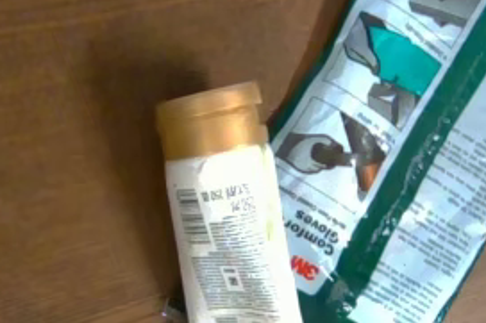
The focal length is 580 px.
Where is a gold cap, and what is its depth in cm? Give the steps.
Location: (208, 120)
Edges: (160, 133), (256, 112)
Size in pixels = sqrt((256 - 160)**2 + (133 - 112)**2) = 98 px
Real size ~ 4.2 cm
Depth = focal length * real size / size in pixels = 580 * 4.2 / 98 = 24.9 cm
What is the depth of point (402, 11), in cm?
28.1
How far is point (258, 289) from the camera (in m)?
0.25
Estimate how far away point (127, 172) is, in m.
0.28
